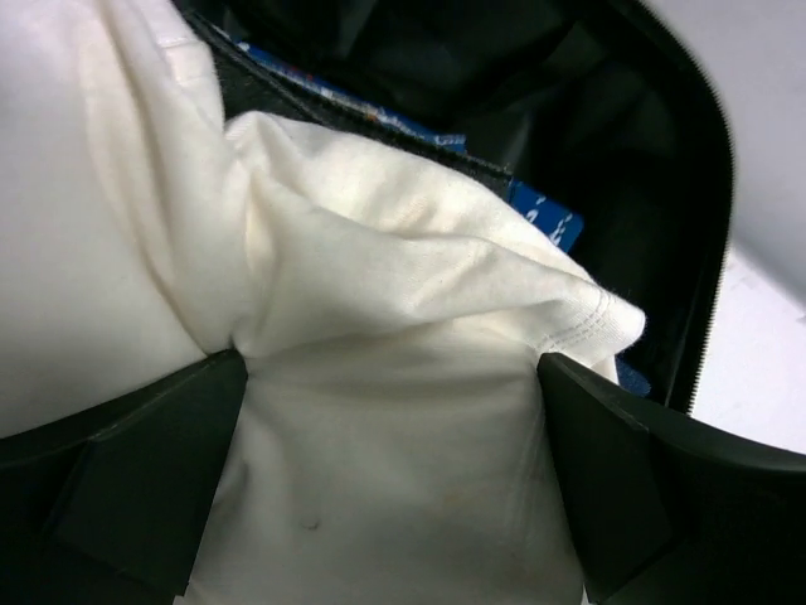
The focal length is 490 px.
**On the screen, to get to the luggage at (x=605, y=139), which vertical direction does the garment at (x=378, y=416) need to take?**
Up

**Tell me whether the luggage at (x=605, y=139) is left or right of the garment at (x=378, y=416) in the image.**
Right

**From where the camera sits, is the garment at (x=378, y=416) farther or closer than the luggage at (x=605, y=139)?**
Closer

